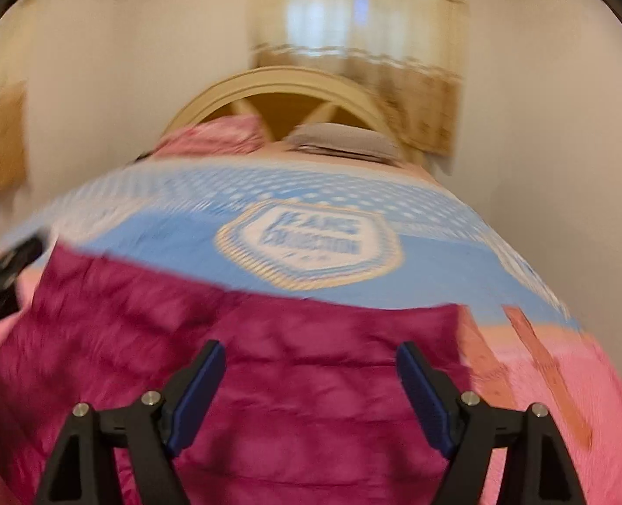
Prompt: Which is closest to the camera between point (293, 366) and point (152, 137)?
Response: point (293, 366)

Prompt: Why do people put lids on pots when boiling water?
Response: A lid traps heat so the water boils faster.

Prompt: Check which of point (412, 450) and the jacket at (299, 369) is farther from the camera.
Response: the jacket at (299, 369)

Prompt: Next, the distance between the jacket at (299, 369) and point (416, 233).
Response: 45.4 cm

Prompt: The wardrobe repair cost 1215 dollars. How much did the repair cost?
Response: The repair cost 1215 dollars.

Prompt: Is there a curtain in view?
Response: Yes, a curtain hangs over the window.

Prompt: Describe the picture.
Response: A gripper is held over a quilted magenta item lying on a bed with a blue and pink cover, two pillows and a rounded headboard, near a curtained window.

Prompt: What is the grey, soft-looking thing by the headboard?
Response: It is a pillow.

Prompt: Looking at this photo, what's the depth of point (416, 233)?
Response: 55.8 cm

